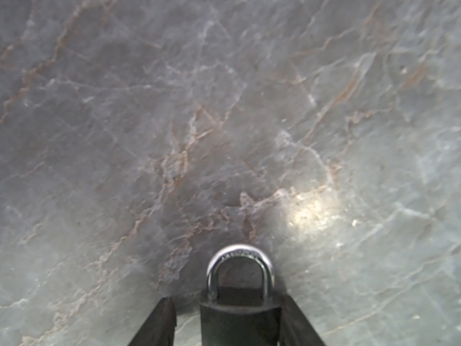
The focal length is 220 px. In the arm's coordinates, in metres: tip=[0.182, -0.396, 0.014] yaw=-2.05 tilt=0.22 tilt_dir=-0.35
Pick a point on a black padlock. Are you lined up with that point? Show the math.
Black padlock: at (239, 331)
Spot straight below the gripper: (219, 313)
Gap right in the picture ≈ 0.008 m
Gap up in the picture ≈ 0.002 m
Picture right, in the arm's axes = (cos(yaw), sin(yaw)) = (cos(-2.05), sin(-2.05)) = (-0.461, -0.887)
Picture up, in the arm's axes = (-sin(yaw), cos(yaw)) = (0.887, -0.461)
Move = gap right × picture right + gap up × picture up = 0.008 × (-0.461, -0.887) + 0.002 × (0.887, -0.461) = (-0.002, -0.008) m
Target = tip + move = (0.182, -0.396) + (-0.002, -0.008) = (0.180, -0.404) m
Length of the move = √((-0.002)² + (-0.008)²) = 0.008 m
Lined up (within 0.02 m)? 0.008 < 0.02, so yes
